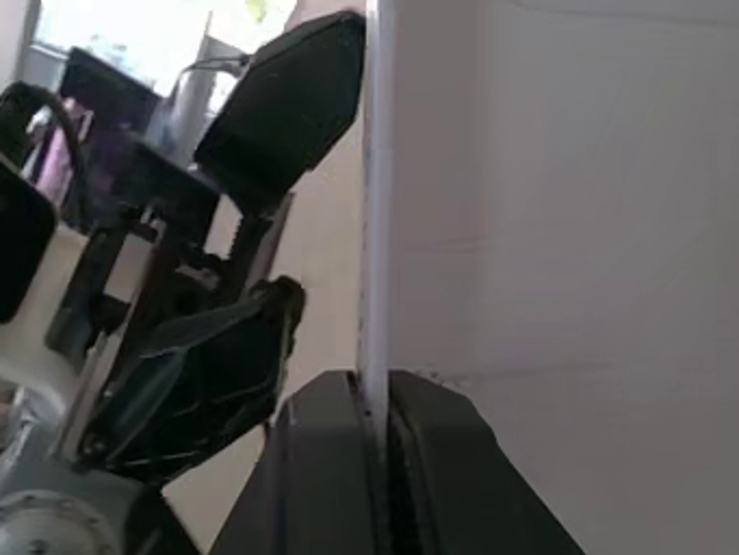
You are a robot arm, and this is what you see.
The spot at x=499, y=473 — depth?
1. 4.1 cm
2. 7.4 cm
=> 2. 7.4 cm
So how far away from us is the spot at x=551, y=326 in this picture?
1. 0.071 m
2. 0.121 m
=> 2. 0.121 m
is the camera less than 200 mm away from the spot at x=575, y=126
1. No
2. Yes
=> 2. Yes
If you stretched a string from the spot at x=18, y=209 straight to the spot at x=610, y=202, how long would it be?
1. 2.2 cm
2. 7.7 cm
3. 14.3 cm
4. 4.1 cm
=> 3. 14.3 cm
